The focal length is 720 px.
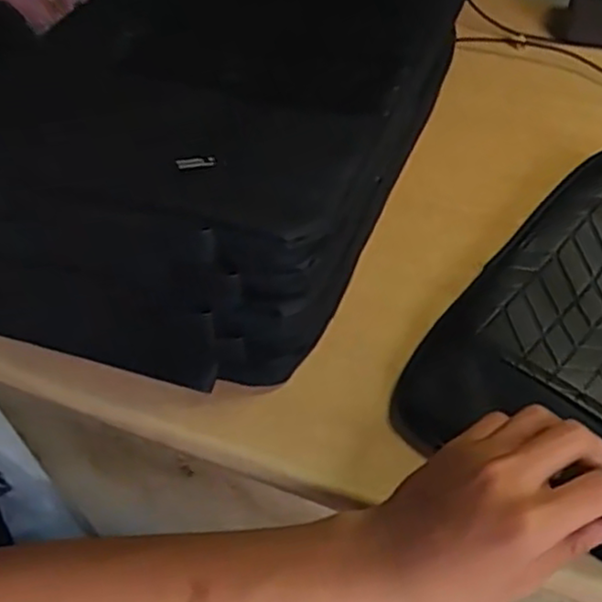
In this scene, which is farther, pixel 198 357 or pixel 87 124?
pixel 87 124

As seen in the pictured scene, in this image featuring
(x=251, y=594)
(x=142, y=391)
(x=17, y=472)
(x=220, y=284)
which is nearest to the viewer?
(x=251, y=594)

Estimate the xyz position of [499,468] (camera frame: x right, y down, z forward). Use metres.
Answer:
(0.090, 0.076, 0.326)

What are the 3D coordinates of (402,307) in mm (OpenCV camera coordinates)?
(67, 5, 476)

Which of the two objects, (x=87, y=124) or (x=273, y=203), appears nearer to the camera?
(x=273, y=203)

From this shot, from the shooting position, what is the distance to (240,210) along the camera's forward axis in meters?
0.375

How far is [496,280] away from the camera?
46.0cm

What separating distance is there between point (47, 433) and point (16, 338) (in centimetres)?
13.5

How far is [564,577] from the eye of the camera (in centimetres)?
35.5

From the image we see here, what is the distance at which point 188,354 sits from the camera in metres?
0.423

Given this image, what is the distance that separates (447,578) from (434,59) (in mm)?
342

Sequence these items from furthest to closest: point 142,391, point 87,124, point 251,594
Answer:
point 87,124
point 142,391
point 251,594

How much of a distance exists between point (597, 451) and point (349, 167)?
19.5 cm

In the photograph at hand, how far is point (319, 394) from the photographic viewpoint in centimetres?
43.6

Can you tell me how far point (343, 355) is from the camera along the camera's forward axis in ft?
1.490

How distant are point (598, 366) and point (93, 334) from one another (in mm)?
298

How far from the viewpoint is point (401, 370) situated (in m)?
0.440

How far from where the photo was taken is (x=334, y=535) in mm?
361

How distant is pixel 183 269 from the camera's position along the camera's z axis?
0.387m

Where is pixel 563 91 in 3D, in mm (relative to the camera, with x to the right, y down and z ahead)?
(228, -183, 620)

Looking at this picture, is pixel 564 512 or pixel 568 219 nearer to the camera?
pixel 564 512

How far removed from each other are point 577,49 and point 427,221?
0.279m

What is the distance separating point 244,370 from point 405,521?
0.140 m
